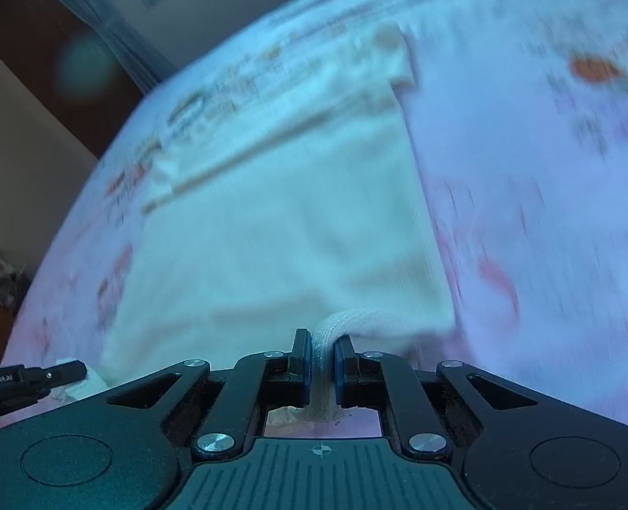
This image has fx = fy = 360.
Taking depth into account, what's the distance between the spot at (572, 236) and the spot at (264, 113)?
~42.5 centimetres
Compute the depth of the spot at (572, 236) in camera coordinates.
~17.4 centimetres
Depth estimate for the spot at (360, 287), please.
~23.6 centimetres
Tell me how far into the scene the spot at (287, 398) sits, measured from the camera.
~9.0 centimetres
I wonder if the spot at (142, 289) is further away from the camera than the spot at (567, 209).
Yes
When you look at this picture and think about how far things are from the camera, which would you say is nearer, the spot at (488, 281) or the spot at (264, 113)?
The spot at (488, 281)
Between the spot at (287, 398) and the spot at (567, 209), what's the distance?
~20.2 centimetres
